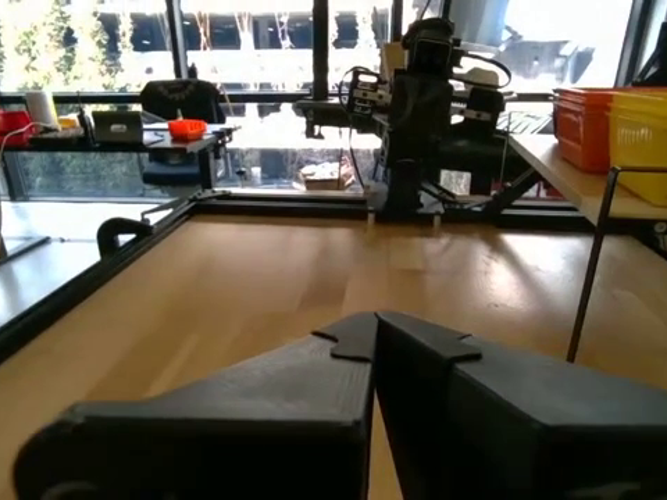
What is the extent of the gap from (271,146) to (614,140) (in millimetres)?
3132

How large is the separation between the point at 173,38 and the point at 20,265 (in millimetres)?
1876

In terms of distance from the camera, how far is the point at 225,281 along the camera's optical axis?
559mm

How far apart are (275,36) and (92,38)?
1.340 m

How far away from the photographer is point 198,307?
0.497 meters

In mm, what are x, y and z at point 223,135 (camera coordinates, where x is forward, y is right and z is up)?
(2450, -602, 624)

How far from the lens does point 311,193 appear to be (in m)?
0.883

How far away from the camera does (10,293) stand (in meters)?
2.566

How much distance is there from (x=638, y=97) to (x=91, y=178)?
164.21 inches

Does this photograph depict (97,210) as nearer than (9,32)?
No

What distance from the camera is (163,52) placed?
3232 mm

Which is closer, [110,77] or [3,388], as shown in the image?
[3,388]

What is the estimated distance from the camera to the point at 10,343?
16.36 inches

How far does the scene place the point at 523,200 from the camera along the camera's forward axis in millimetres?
810

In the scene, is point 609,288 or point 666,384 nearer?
point 666,384

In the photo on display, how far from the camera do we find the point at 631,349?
0.420 metres

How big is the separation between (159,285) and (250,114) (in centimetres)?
296.2

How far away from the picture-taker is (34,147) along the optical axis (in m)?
2.142

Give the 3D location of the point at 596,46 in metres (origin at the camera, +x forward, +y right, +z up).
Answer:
(3.110, 1.832, 1.417)

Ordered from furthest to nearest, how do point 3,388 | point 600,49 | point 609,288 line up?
1. point 600,49
2. point 609,288
3. point 3,388

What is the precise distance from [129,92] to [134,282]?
10.828 ft

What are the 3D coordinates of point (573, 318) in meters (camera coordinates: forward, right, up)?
(0.473, 0.254, -0.073)

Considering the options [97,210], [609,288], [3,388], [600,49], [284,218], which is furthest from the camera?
[97,210]
